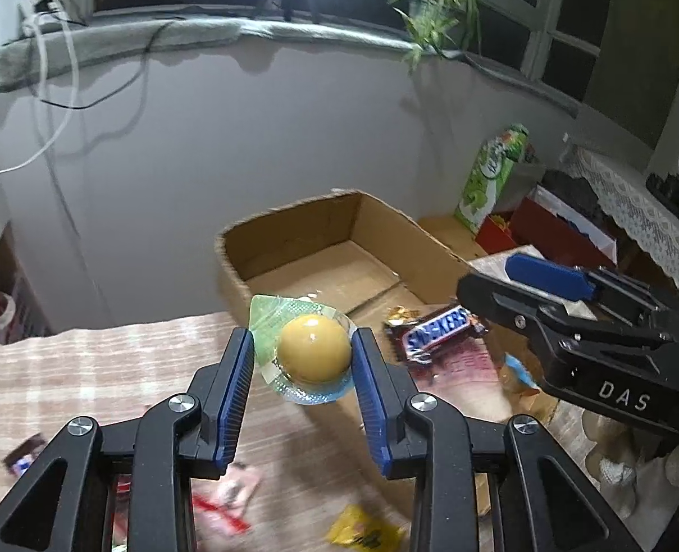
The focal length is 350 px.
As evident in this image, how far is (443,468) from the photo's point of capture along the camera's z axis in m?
0.058

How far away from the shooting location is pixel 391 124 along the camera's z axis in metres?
0.651

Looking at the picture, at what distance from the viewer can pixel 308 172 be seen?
64.6 centimetres

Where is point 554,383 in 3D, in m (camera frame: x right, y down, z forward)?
(0.067, 0.034, 0.088)

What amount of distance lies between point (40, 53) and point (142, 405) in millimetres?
503

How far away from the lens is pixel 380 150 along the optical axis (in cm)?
68.4

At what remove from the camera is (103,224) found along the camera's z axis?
522mm

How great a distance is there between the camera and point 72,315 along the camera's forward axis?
621 mm

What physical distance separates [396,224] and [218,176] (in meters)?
0.392

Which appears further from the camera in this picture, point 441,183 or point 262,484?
point 441,183

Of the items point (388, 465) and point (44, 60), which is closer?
point (388, 465)

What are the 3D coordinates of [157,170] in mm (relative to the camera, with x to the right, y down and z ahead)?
(-307, -177, 509)

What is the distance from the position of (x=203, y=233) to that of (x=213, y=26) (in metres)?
0.389

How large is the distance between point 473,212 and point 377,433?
2.972 ft

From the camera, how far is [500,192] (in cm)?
79.2

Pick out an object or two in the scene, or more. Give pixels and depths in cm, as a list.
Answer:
- yellow packet (365, 541): 15.8 cm
- yellow jelly cup (312, 350): 10.9 cm
- checked cloth (28, 392): 16.0 cm
- green carton (495, 179): 79.5 cm
- cardboard box (287, 218): 28.5 cm

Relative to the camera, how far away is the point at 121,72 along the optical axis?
37.0cm

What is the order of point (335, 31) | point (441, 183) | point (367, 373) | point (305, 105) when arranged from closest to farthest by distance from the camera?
point (367, 373) < point (335, 31) < point (305, 105) < point (441, 183)
